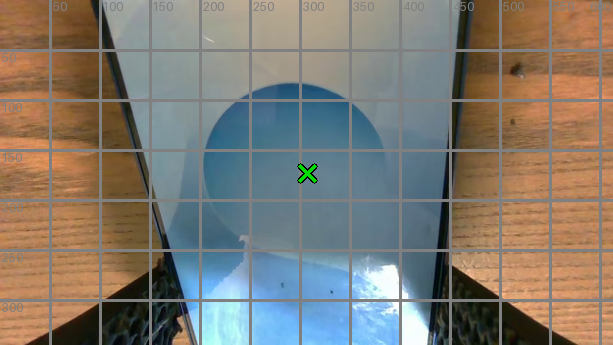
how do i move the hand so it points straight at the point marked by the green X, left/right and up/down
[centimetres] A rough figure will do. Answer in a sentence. Move the gripper 0cm right and 4cm up.
